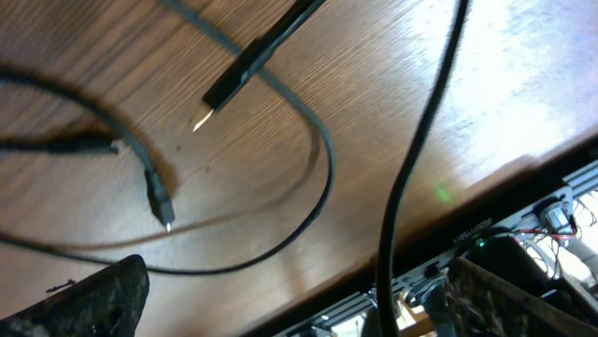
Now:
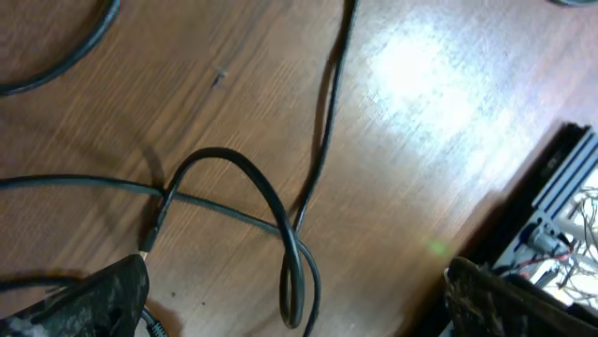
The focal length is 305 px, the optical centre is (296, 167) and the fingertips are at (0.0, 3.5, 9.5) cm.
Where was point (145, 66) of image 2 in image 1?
out of view
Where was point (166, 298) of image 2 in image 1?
[170, 150]
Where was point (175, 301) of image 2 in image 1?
[178, 157]
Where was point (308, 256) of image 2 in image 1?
[331, 155]
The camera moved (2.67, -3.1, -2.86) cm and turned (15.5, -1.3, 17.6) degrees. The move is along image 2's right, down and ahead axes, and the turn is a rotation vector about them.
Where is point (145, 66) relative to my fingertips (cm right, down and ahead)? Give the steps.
In image 1: out of view, so can't triangulate
Depth ≈ 17.9 cm
Right of the camera = (x - centre x) · depth / focal length = (145 - 296) · 17.9 / 305 = -8.9 cm
Down from the camera = (y - centre y) · depth / focal length = (66 - 167) · 17.9 / 305 = -5.9 cm
Offset = (right, down, depth) - fingertips = (-8.9, -5.9, 17.9) - (0.0, 3.5, 9.5) = (-8.9, -9.4, 8.4) cm
Between the fingers? no
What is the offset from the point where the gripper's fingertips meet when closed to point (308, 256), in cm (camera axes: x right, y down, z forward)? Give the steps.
In image 1: (331, 155)
Lens distortion: small
Without the rotation = (331, 155) rotated by (-15.5, 1.3, -17.6) degrees = (346, 226)
Parallax in x = 346 - 308 = 38 px
Pixels from centre = 346 - 296 = 50 px
Depth = (focal length · move right - pixels from centre · move ahead) / parallax = (305 · 2.67 - 50 · (-2.86)) / 38 = (814.35 - (-143)) / 38 = 957.35 / 38 = 25.2 cm
Right of the camera = (x - centre x) · depth / focal length = (308 - 296) · 25.2 / 305 = 1.0 cm
Down from the camera = (y - centre y) · depth / focal length = (256 - 167) · 25.2 / 305 = 7.4 cm
Offset = (right, down, depth) - fingertips = (1.0, 7.4, 25.2) - (0.0, 3.5, 9.5) = (1.0, 3.9, 15.7) cm
Between the fingers? no
